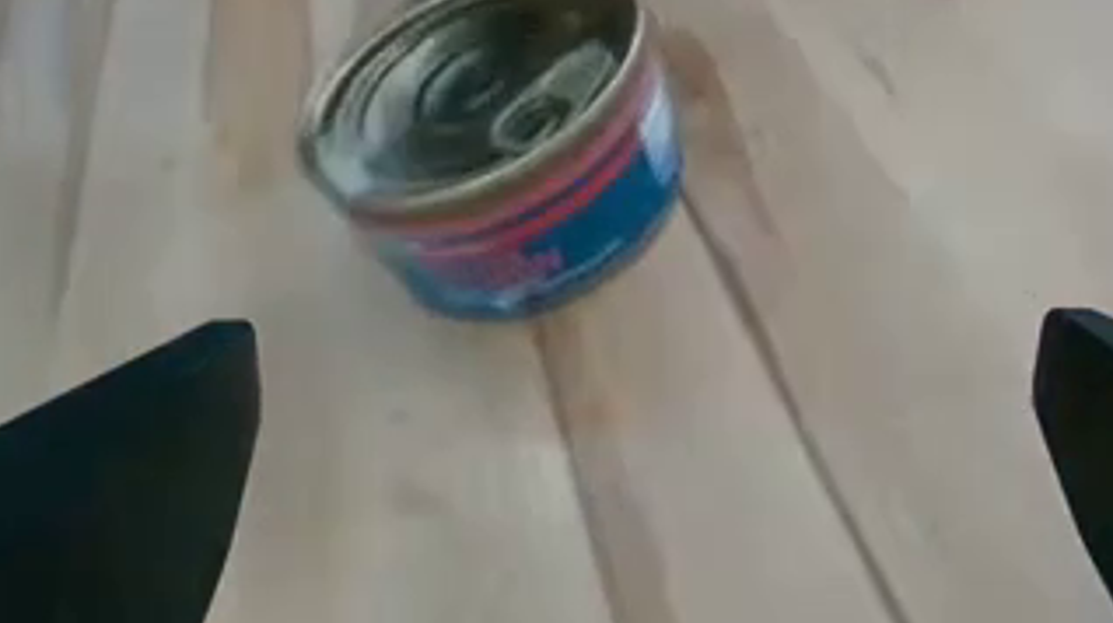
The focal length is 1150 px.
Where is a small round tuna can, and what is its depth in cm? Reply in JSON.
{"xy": [491, 155], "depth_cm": 23.7}
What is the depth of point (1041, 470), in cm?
19.1
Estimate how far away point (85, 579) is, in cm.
7.5
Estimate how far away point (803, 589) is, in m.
0.19
